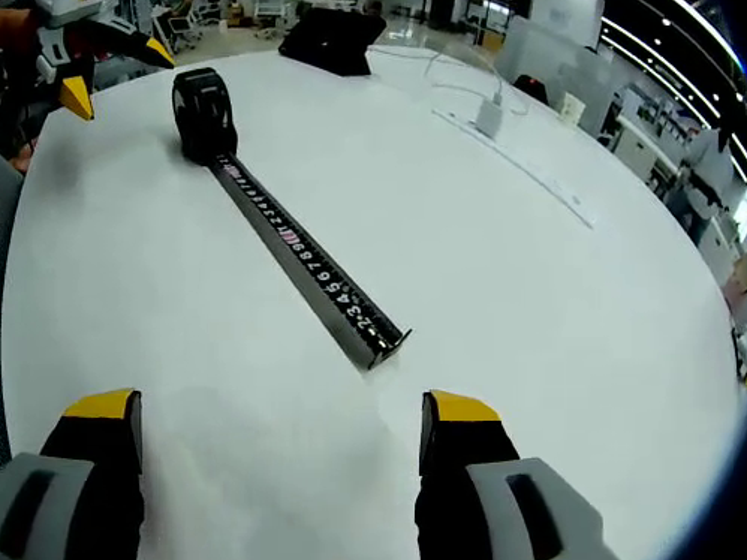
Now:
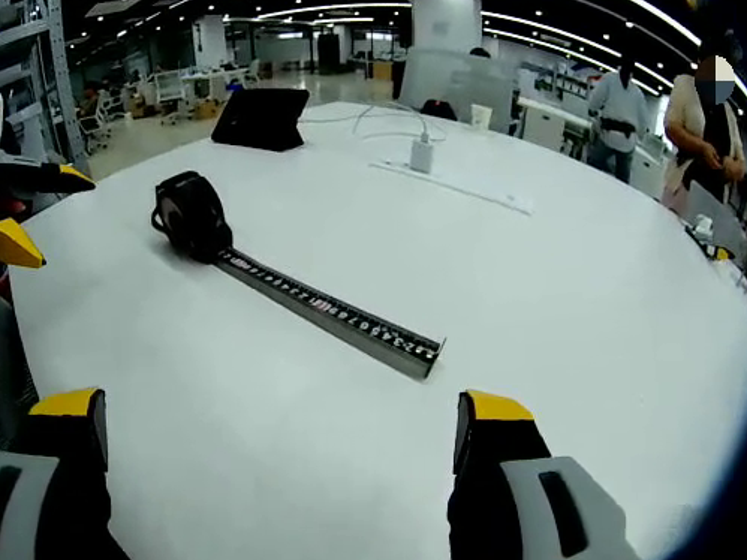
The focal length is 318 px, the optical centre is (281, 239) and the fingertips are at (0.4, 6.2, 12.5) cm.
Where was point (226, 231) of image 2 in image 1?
[232, 135]
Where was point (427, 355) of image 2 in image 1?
[381, 342]
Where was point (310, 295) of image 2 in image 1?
[284, 222]
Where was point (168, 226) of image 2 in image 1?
[179, 120]
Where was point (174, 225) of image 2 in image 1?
[182, 119]
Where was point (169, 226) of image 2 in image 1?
[180, 120]
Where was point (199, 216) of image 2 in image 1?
[204, 114]
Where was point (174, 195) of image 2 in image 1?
[183, 88]
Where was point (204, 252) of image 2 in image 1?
[201, 152]
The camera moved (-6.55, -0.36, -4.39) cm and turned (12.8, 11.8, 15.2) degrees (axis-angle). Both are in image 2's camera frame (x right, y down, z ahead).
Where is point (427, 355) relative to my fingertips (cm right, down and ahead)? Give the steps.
In image 1: (381, 342)
Lens distortion: too large to triangulate
Estimated depth ≈ 19.7 cm
Right of the camera ≈ 10.3 cm
Down from the camera ≈ 8.2 cm
Offset = (right, down, depth) - fingertips = (10.3, 8.2, 19.7) - (0.4, 6.2, 12.5) = (9.9, 2.0, 7.2) cm
Between the fingers? no
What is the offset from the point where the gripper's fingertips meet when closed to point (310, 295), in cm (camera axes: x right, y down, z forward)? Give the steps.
In image 1: (284, 222)
Lens distortion: small
Without the rotation = (284, 222) rotated by (-12.8, -11.8, -15.2) degrees = (223, 302)
Disparity in x = 223 - 310 = -87 px
Pixels from centre = 223 - 281 = -58 px
Depth = (focal length · move right - pixels from centre · move ahead) / disparity = (318 · (-6.55) - (-58) · (-4.39)) / (-87) = (-2082.9 - 254.62) / (-87) = -2337.52 / (-87) = 26.9 cm
Right of the camera ≈ 2.5 cm
Down from the camera ≈ 4.9 cm
Offset = (right, down, depth) - fingertips = (2.5, 4.9, 26.9) - (0.4, 6.2, 12.5) = (2.1, -1.3, 14.4) cm
Between the fingers? no
